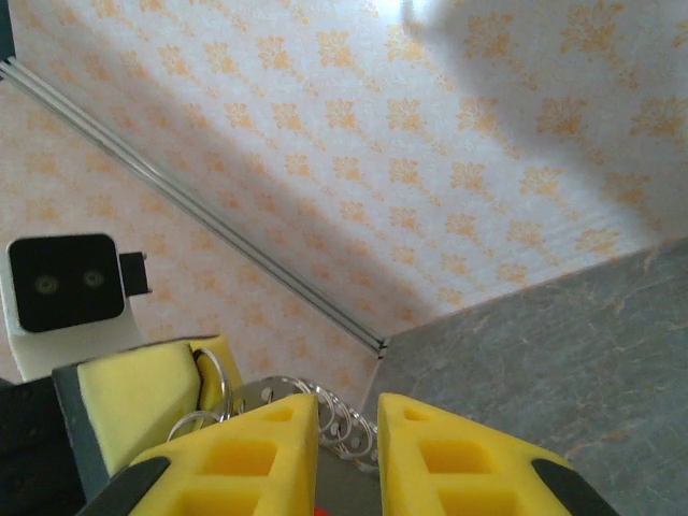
The spot at [592, 203] is how far from the camera?
Answer: roughly 540 mm
Determine whether the spot at [651, 112] or the spot at [332, 47] is closer to the camera.
Answer: the spot at [651, 112]
So how far away from us is the spot at [72, 139] in this picture?
Answer: roughly 816 mm
I want to know how far the spot at [639, 390] is from the camera.
Answer: roughly 437 mm
Camera distance of the spot at [546, 33]?
Answer: roughly 425 mm
